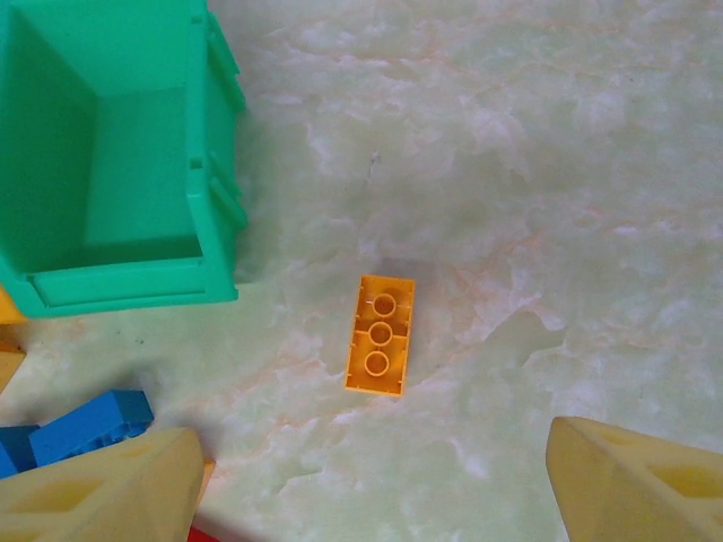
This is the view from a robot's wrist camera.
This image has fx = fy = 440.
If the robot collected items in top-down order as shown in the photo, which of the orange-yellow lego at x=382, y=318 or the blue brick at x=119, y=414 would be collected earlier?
The orange-yellow lego
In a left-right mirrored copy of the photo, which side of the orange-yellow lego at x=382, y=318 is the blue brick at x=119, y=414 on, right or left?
Right
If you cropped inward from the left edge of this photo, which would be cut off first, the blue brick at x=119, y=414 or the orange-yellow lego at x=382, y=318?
The blue brick
